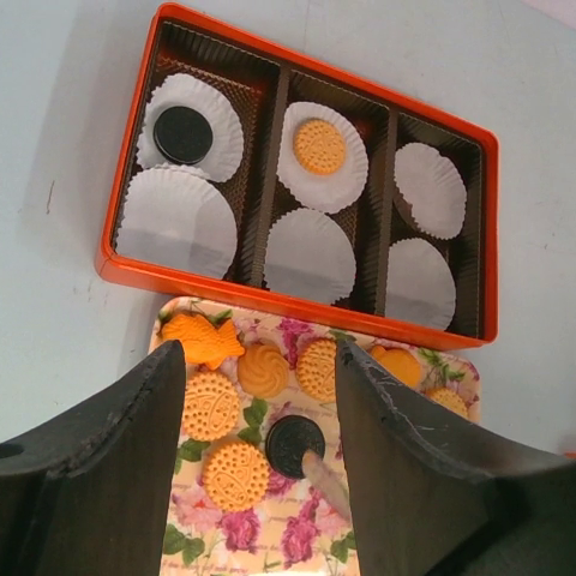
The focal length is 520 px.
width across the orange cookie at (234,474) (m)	0.05
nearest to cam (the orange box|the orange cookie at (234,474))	orange cookie
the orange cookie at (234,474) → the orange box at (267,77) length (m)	0.31
